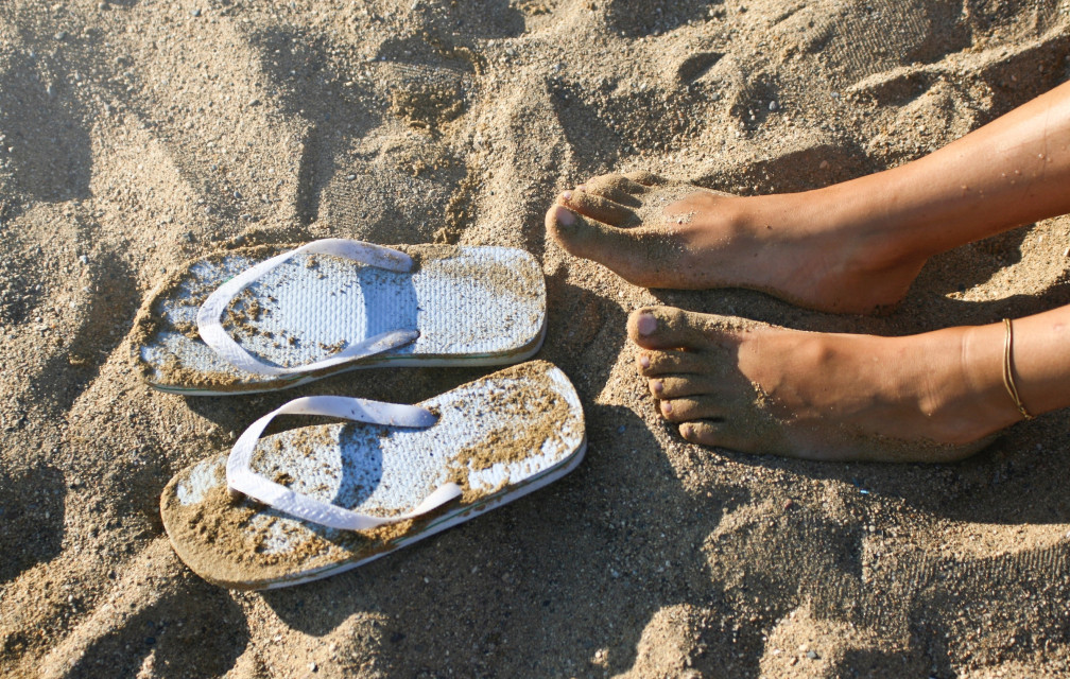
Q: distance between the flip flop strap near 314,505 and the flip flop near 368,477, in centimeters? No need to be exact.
Around 4 cm
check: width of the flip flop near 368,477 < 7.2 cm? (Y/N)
N
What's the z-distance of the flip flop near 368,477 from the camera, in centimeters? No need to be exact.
Around 58 cm
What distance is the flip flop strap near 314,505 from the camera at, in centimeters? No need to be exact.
Around 55 cm
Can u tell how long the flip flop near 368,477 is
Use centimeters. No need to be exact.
Around 26 cm
